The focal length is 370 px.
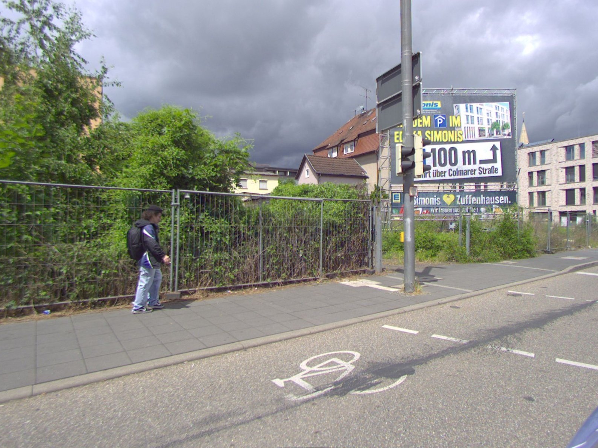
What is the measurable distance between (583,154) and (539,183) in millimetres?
7589

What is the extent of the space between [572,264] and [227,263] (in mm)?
10906

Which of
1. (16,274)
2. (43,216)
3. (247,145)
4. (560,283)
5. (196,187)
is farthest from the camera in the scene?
(560,283)

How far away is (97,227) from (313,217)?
4.85m

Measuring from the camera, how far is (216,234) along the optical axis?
25.2ft

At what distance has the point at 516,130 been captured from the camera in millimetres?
16970

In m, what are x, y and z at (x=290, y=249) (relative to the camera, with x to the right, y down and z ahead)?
(-0.18, 0.56, 8.48)

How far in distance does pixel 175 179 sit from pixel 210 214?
1.06 metres

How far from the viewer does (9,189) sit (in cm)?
605

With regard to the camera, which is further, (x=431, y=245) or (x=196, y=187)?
(x=431, y=245)

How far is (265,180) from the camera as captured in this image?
5402cm

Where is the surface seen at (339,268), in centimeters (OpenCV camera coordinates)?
(105, 111, 957)

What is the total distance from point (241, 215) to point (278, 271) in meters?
1.47

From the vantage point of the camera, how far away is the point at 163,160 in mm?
7363

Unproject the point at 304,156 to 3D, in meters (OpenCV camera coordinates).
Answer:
(0.49, -5.26, 30.18)

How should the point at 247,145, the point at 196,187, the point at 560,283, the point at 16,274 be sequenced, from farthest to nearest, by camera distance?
the point at 560,283 → the point at 247,145 → the point at 196,187 → the point at 16,274

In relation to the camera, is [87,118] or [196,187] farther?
[87,118]

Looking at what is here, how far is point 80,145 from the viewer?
792 cm

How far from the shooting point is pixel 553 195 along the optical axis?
192 feet

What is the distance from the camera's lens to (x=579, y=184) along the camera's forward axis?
5501 cm

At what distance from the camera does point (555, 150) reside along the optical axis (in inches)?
2286

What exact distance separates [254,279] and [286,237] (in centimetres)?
122

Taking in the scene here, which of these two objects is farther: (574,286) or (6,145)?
(574,286)
